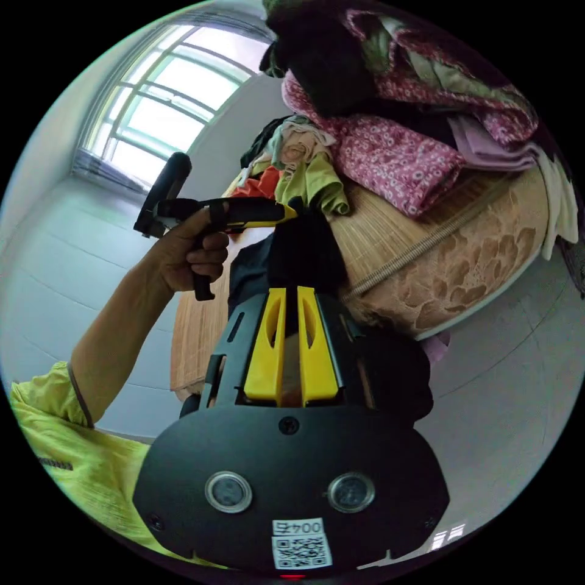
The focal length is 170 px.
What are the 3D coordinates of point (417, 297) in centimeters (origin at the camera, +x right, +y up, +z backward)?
(23.0, -0.1, -26.5)

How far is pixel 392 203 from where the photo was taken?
0.279 meters

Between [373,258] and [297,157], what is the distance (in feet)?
1.576

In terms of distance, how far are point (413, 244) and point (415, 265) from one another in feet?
0.122

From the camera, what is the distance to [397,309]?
288mm

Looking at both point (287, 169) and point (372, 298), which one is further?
point (287, 169)

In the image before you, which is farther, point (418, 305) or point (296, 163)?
point (296, 163)

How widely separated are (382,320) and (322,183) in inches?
14.49

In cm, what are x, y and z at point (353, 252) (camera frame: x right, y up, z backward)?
(12.4, 9.1, -33.0)

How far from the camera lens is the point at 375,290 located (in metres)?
0.286

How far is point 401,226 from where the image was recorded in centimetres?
26.8

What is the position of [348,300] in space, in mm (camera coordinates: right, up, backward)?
(104, -7, -308)

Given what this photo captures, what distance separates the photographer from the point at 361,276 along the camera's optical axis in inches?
11.70

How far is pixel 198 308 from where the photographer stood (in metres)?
1.007

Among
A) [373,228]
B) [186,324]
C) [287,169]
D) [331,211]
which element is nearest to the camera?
[373,228]

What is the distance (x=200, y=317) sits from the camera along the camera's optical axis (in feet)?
3.032

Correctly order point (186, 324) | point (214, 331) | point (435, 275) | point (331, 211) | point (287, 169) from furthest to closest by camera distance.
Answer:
point (186, 324)
point (214, 331)
point (287, 169)
point (331, 211)
point (435, 275)

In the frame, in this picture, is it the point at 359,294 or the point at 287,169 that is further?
the point at 287,169

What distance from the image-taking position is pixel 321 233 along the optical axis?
386mm

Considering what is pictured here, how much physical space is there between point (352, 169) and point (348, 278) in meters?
0.307

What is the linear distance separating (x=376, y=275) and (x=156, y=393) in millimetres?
2691

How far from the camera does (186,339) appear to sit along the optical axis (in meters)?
1.023

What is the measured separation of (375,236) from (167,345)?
2.718 meters
